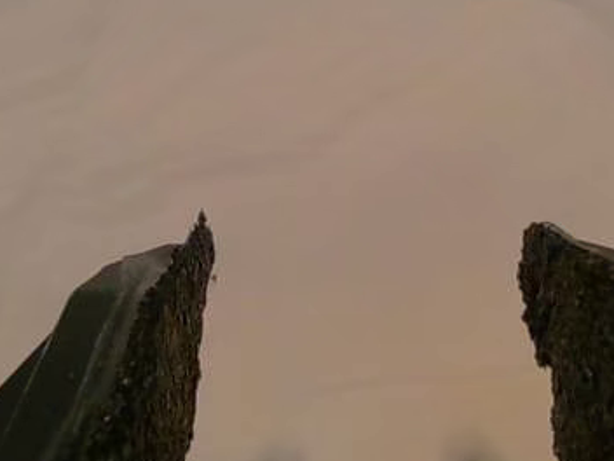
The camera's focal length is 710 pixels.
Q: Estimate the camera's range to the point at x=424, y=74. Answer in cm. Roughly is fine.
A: 32 centimeters from the camera.
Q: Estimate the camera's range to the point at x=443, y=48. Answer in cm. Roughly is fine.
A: 33 centimeters from the camera.
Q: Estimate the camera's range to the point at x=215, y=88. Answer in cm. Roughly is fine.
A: 35 centimeters from the camera.
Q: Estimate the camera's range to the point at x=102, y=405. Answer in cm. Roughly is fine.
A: 6 centimeters from the camera.
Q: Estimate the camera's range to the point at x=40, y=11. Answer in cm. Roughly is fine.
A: 45 centimeters from the camera.
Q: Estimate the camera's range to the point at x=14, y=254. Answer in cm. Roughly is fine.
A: 29 centimeters from the camera.
